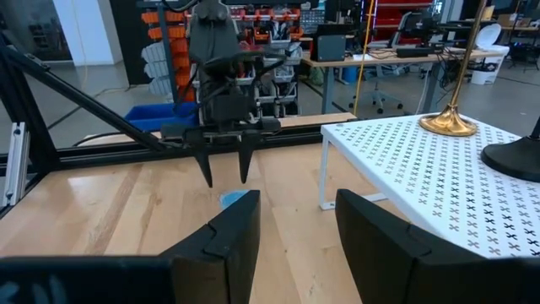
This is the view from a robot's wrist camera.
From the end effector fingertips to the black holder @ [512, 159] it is 27 centimetres.
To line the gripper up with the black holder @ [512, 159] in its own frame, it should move 22 centimetres to the right and 4 centimetres down.
